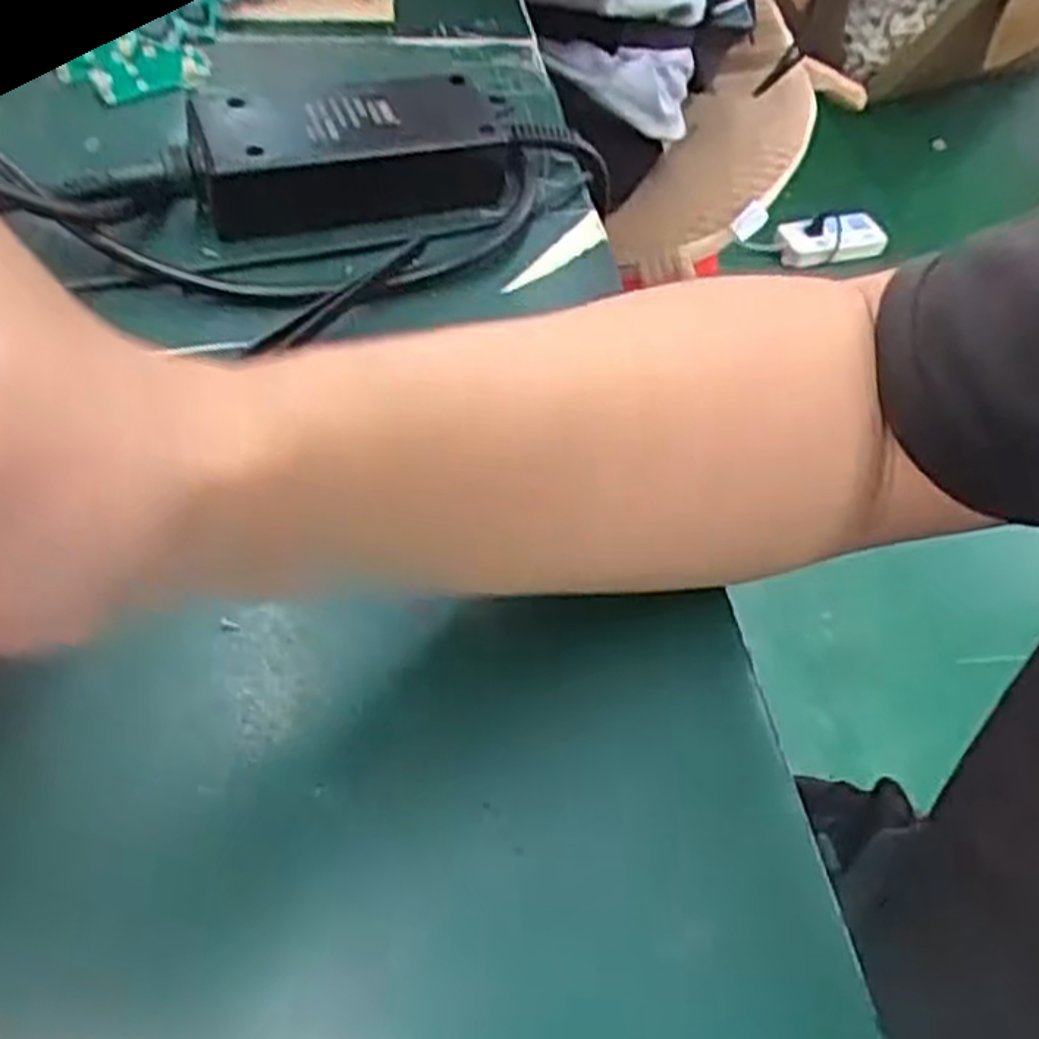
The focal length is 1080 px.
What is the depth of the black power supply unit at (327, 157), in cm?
42.3
